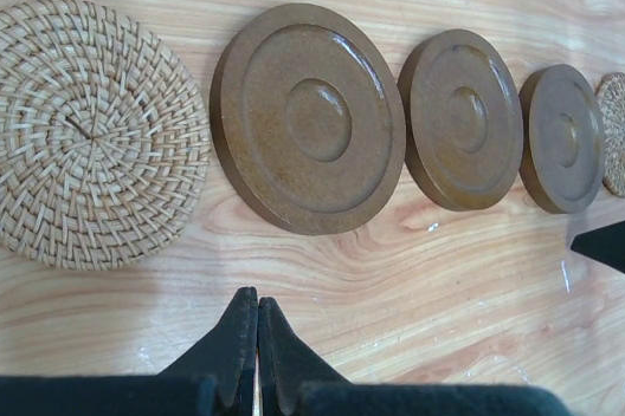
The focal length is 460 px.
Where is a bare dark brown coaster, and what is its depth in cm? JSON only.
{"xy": [564, 158], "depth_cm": 33.9}
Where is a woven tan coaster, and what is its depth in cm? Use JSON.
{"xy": [71, 130], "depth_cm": 16.9}
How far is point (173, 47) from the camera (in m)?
0.194
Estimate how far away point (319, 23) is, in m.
0.219
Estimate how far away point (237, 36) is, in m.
0.199
